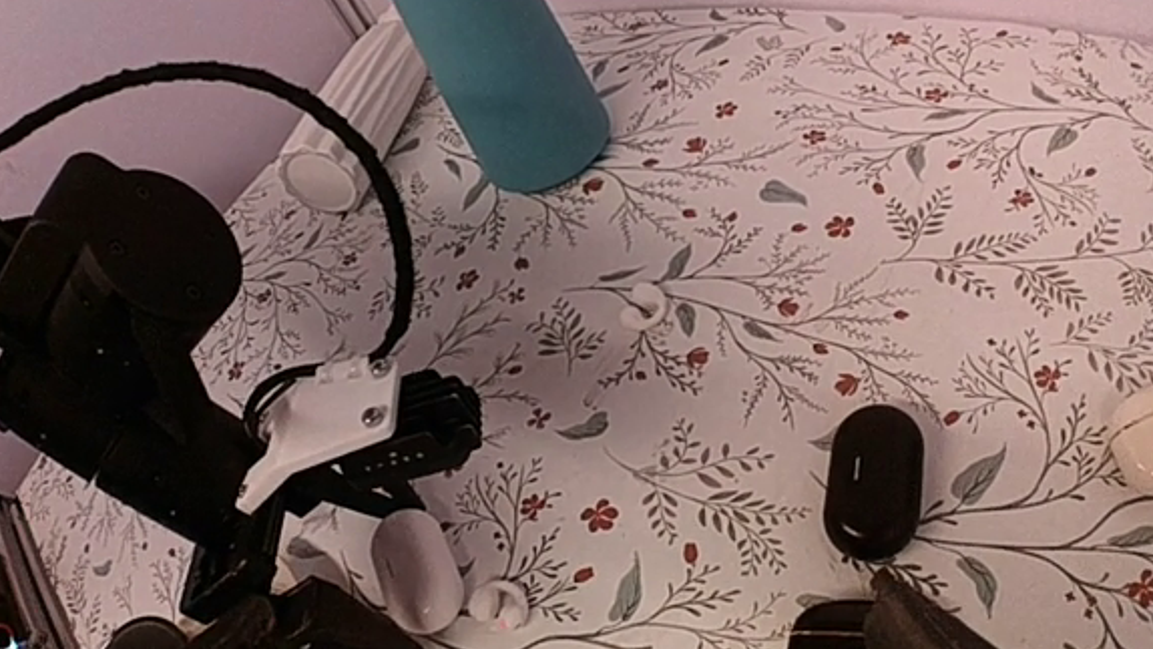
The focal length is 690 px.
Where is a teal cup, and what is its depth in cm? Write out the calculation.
Pixel: (513, 81)
Opposite edges: (429, 67), (545, 3)
Span in pixels = sqrt((545 - 429)^2 + (67 - 3)^2) = 132 px
True span: about 8.3 cm
Distance from the camera = focal length * true span / span in pixels = 690 * 8.3 / 132 = 43.4 cm
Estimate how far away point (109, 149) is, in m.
0.620
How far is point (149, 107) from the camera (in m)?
0.647
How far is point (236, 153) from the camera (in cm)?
74.5
